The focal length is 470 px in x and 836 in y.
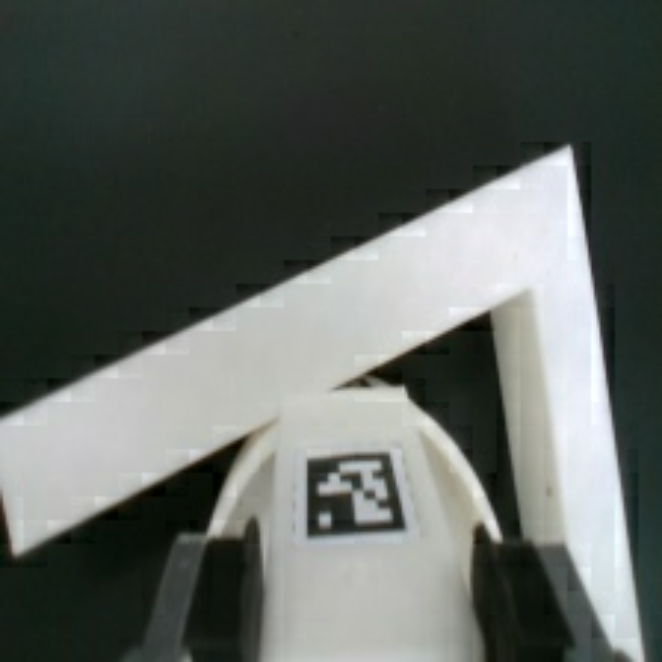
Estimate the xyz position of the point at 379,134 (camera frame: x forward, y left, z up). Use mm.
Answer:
(163, -15, 38)

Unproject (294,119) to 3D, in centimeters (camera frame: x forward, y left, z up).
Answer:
(15.9, 1.4, 4.0)

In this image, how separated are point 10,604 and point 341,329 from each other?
0.392 feet

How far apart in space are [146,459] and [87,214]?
5.6 cm

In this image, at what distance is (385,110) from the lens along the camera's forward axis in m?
0.163

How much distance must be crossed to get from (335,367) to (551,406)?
6.7cm

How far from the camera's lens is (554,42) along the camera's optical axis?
0.562 ft

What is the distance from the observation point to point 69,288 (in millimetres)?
151

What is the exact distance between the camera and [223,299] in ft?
0.516

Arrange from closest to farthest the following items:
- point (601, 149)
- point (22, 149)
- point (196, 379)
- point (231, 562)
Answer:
point (231, 562) → point (196, 379) → point (22, 149) → point (601, 149)

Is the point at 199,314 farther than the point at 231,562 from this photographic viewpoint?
Yes

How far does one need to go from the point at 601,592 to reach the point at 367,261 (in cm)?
9.4

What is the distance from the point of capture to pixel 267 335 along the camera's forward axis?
0.129m

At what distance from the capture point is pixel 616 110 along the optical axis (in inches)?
6.90

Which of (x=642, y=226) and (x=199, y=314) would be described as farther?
(x=642, y=226)

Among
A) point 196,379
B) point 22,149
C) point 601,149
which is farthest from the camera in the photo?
point 601,149

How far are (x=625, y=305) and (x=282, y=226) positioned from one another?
130 mm

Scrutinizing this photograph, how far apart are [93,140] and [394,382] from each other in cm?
11.0

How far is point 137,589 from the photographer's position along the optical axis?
155mm

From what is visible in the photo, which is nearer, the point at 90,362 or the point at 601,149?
the point at 90,362

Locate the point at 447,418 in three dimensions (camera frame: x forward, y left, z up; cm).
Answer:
(16.8, -4.0, -1.9)

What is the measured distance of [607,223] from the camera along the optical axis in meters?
0.175

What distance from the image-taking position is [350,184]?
16.2cm
